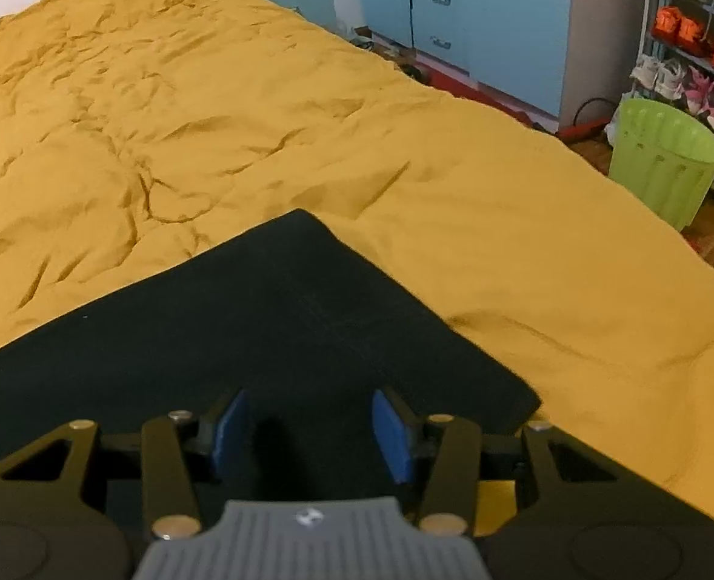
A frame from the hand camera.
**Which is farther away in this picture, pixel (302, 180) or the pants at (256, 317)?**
pixel (302, 180)

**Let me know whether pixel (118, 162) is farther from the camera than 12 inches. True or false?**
true

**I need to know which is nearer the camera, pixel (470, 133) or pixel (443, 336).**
pixel (443, 336)

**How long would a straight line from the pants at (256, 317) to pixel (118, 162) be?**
roughly 11.1 inches

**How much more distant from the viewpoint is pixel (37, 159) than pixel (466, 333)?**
roughly 9.1 inches

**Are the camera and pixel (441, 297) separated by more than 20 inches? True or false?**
false

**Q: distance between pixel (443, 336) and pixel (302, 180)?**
roughly 6.9 inches

